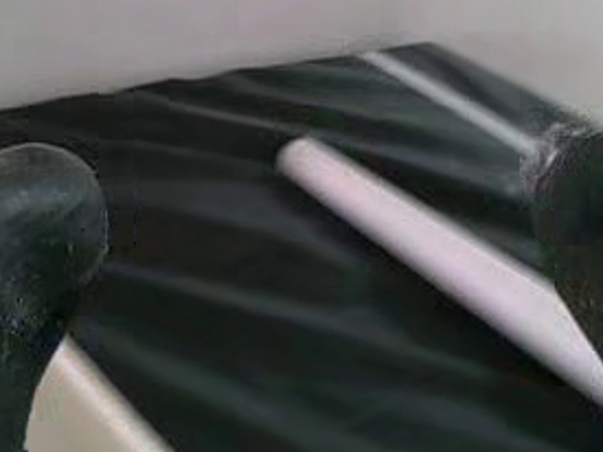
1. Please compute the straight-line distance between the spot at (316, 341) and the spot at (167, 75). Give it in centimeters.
27.6 centimetres.
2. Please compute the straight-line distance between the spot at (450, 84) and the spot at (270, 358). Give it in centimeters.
44.3 centimetres.
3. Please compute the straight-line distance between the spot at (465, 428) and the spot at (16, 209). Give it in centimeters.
37.9 centimetres.
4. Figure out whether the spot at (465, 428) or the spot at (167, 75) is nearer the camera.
The spot at (465, 428).
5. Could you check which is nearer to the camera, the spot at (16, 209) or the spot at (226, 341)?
The spot at (16, 209).
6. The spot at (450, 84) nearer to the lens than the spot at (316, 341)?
No.
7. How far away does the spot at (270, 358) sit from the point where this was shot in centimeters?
45.0 centimetres.
